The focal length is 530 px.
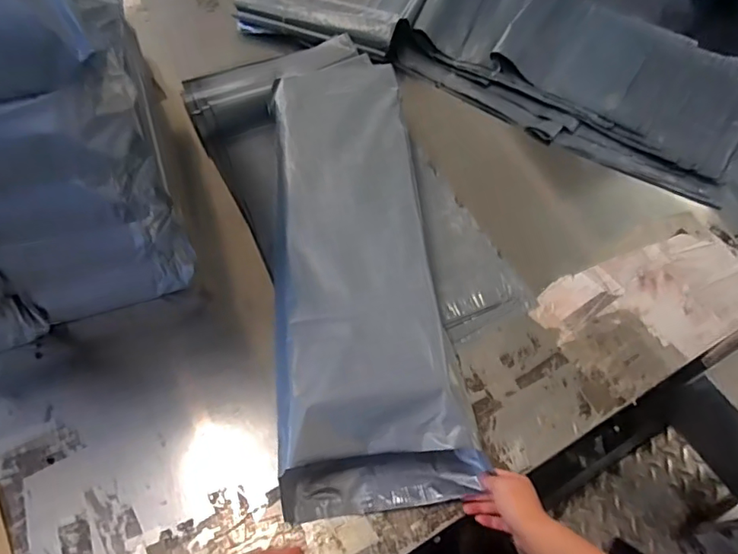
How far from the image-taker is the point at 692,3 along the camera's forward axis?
128.4 cm

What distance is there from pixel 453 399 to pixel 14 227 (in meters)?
0.58

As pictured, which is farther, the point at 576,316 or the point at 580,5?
the point at 580,5

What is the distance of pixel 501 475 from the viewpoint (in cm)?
68.3

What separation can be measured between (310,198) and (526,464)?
49.4cm

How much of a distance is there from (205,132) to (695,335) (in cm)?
92.4

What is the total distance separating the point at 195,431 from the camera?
2.482 ft

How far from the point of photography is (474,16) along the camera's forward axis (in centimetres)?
122.6

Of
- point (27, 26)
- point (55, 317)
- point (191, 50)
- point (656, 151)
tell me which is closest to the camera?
point (27, 26)

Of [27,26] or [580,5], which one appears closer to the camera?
[27,26]

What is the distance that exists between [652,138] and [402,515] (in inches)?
33.33

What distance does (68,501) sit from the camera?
2.322 ft

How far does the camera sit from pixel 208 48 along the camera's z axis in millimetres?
1183

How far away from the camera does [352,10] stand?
115.1cm

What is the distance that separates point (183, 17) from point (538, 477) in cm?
151.7

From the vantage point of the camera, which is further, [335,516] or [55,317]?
[55,317]

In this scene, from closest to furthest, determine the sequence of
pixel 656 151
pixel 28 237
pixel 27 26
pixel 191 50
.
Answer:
pixel 27 26
pixel 28 237
pixel 656 151
pixel 191 50

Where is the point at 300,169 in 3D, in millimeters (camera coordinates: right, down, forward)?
(-107, -169, 837)

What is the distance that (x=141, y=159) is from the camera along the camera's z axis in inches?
25.48

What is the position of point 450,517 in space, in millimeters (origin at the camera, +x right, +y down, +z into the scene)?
(109, 321, 711)

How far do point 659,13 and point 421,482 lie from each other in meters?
1.28

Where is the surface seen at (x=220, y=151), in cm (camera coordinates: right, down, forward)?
(-27.8, -23.4, 99.5)

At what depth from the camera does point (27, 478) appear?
72.6cm
